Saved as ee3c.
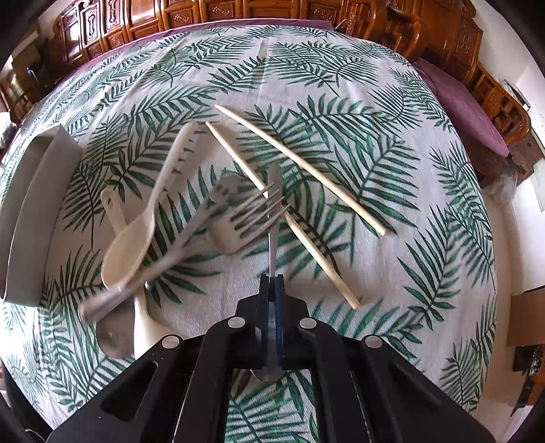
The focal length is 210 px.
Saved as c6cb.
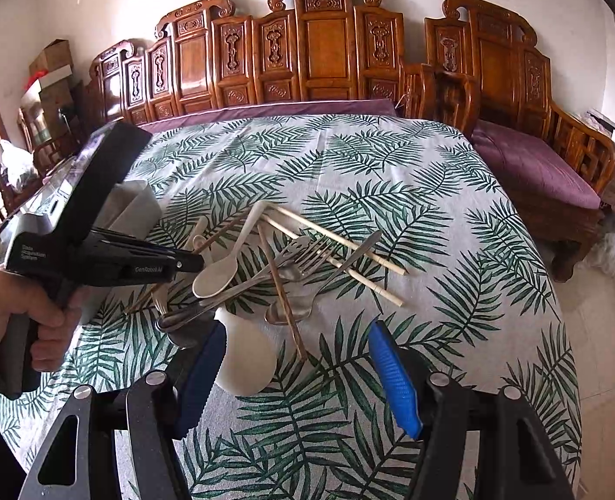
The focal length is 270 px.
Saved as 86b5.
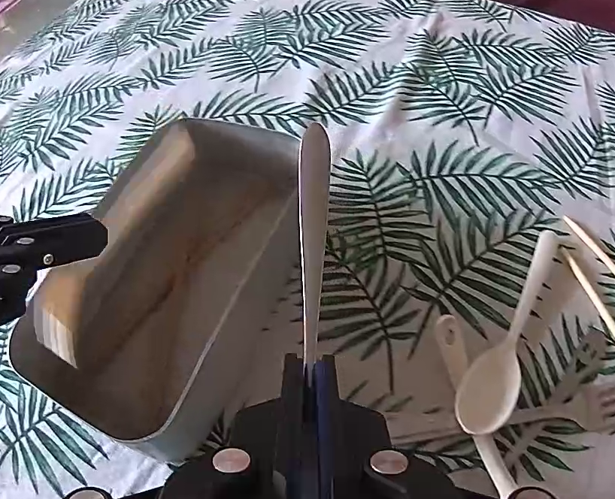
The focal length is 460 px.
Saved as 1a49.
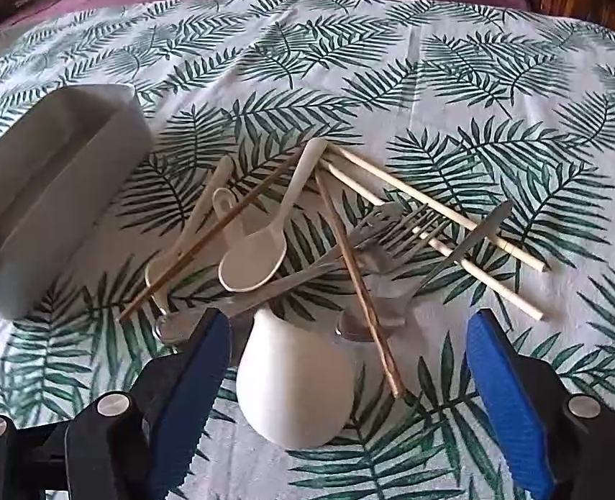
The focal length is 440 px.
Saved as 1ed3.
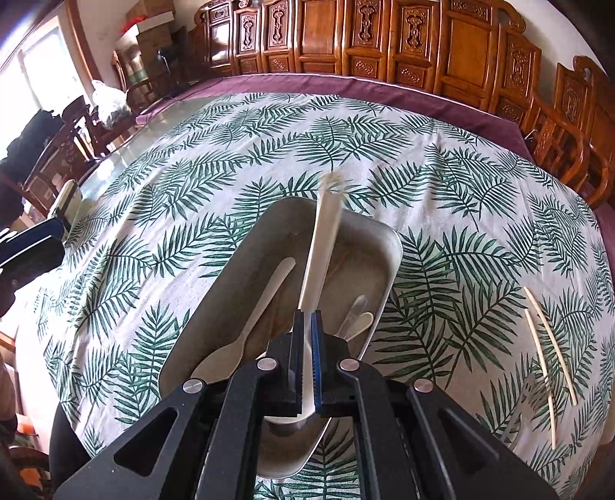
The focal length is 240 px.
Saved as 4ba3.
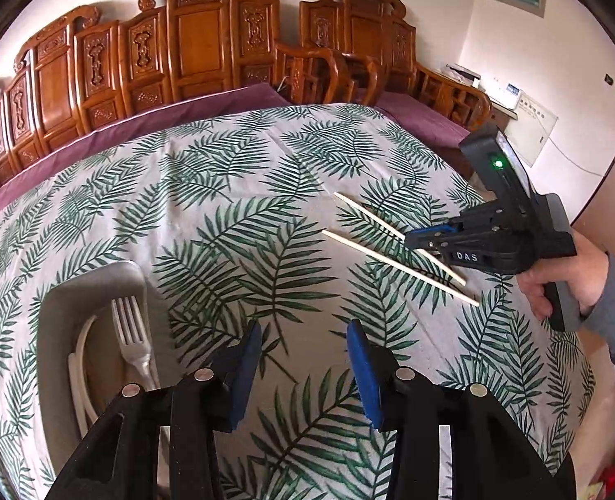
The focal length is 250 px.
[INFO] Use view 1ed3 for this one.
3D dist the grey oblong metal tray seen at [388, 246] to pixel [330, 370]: 13.5 centimeters.
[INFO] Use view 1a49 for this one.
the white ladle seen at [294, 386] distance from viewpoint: 19.4 centimeters.
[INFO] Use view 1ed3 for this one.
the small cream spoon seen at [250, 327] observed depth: 20.0 centimeters.
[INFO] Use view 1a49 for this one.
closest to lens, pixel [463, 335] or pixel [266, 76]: Pixel [463, 335].
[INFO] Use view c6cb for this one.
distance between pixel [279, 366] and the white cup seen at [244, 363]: 2.9 centimeters.
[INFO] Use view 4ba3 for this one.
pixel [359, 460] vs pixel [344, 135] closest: Pixel [359, 460].
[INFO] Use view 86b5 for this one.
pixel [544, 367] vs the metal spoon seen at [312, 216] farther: Pixel [544, 367].
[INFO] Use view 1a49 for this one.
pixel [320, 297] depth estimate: 25.0 centimeters.
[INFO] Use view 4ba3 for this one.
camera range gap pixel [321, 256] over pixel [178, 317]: 5.7 centimeters.
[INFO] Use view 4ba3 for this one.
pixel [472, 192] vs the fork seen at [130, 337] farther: Pixel [472, 192].
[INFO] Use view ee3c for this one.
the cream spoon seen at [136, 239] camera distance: 12.6 centimeters.
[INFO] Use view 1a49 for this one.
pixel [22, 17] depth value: 124.5 centimeters.
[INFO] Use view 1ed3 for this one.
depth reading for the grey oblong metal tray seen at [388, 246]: 18.9 centimeters.
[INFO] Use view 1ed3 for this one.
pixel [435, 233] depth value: 23.8 centimeters.
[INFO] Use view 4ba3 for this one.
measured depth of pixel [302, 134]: 41.8 centimeters.
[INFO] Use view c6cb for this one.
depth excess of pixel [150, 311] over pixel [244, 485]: 10.4 centimeters.
